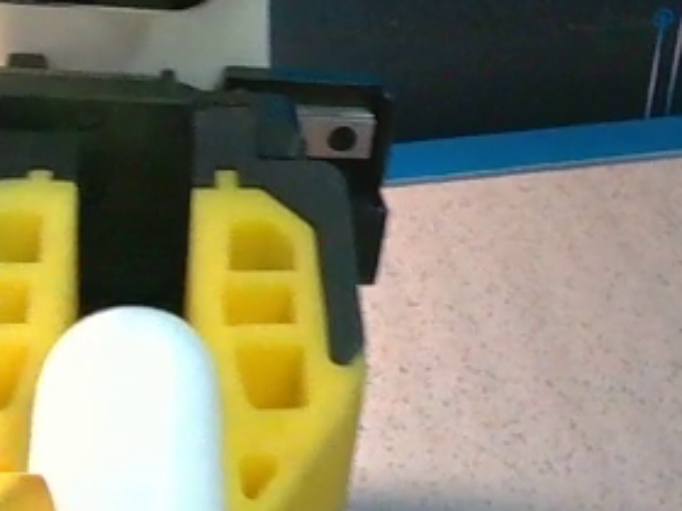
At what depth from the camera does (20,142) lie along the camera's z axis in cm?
16.0

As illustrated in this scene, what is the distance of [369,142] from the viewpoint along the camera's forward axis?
19.3 cm

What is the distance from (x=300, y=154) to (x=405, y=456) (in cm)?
38.9

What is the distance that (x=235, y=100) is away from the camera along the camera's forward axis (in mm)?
176

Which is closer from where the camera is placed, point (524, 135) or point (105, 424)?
point (105, 424)

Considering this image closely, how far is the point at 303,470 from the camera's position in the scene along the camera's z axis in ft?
0.431

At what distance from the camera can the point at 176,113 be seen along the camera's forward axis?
172mm

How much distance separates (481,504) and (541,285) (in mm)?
181

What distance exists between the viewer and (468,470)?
52.4 centimetres

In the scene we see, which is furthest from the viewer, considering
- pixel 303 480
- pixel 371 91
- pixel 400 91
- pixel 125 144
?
pixel 400 91

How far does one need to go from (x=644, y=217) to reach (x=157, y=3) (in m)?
0.589

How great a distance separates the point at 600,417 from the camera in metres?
0.547

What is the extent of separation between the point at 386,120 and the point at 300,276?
0.179 feet

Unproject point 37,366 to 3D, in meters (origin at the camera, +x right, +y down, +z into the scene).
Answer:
(-0.041, 0.015, 0.135)

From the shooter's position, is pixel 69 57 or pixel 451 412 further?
pixel 451 412

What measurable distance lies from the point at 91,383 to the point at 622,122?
75.8 cm

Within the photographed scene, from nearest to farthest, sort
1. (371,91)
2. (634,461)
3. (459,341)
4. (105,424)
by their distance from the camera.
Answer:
(105,424), (371,91), (634,461), (459,341)

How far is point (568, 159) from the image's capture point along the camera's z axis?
0.770 metres

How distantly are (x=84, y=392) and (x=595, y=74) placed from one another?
72.6 cm

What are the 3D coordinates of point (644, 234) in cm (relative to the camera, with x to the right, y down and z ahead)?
(21.9, -1.5, 67.4)

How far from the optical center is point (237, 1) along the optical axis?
0.180 metres

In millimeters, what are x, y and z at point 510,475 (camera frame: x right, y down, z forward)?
(92, 118, 519)

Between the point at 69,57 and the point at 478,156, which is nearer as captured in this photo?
the point at 69,57
